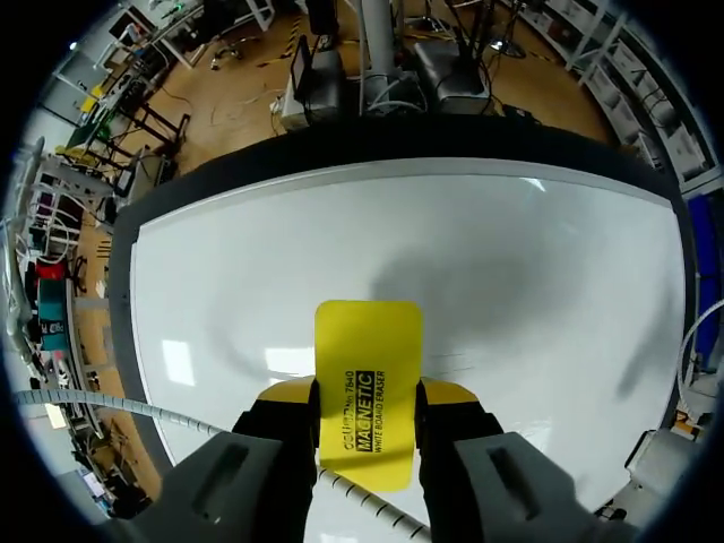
What's the camera depth reading for the spot at pixel (217, 309)? -> 183 mm.
In this photo, does the eraser @ (367, 378) lie less than 50 mm from the point the shot was taken from? -> Nope.
please estimate depth for the spot at pixel (532, 407) -> 147 mm.
what is distance of the spot at pixel (394, 274) to the camera -> 168 mm.
Camera distance of the spot at pixel (319, 375)? -> 95 mm.
Where along the depth axis is the spot at pixel (395, 367), counting from the camera? -> 95 mm.
